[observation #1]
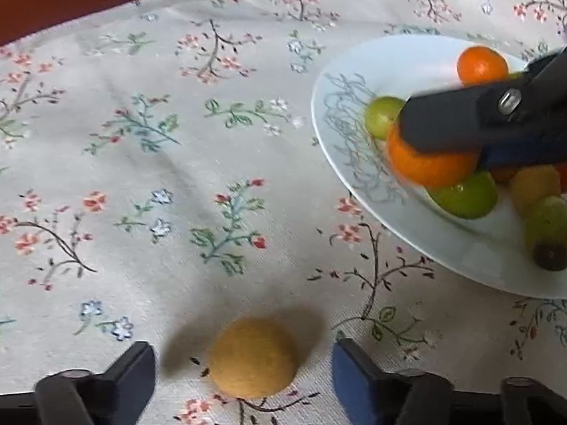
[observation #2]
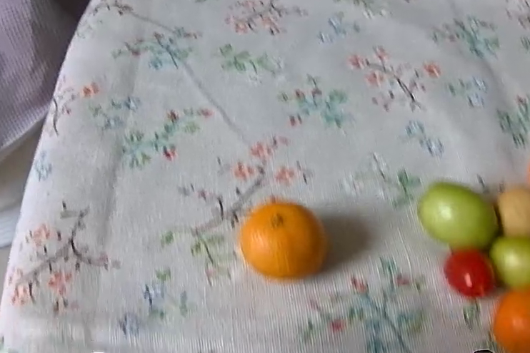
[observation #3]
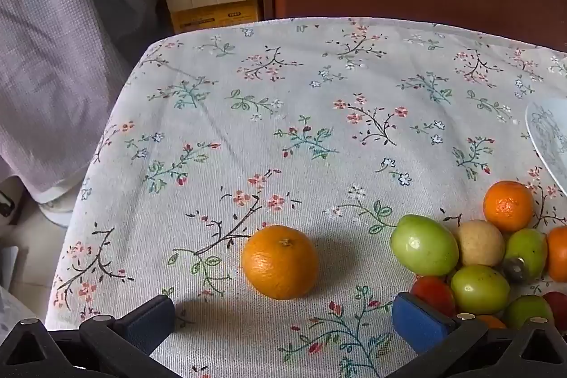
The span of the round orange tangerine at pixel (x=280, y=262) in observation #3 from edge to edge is 34 millimeters.
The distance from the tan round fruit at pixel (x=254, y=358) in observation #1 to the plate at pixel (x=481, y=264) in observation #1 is 104 millimeters.
